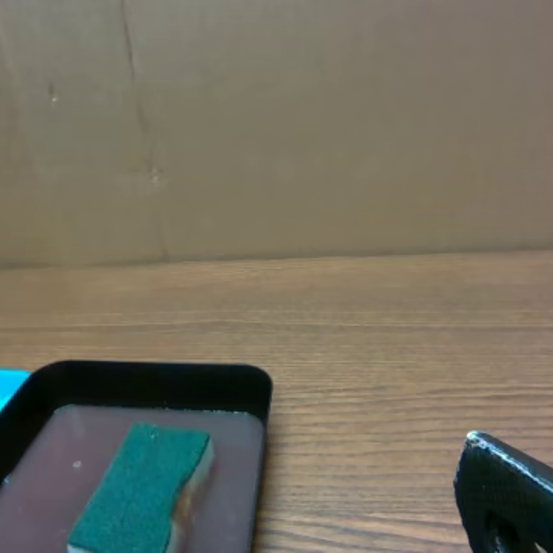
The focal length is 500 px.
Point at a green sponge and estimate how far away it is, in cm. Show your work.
Pixel: (135, 513)
Opposite edges: (104, 478), (188, 512)
Span in pixels = √((188 − 104)² + (512 − 478)²) = 91 px
Actual span ≈ 5.3 cm
Distance = focal length × actual span ÷ span in pixels = 500 × 5.3 ÷ 91 = 29.1 cm
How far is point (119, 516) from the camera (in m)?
0.269
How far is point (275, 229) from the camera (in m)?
0.619
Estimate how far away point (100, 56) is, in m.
0.548
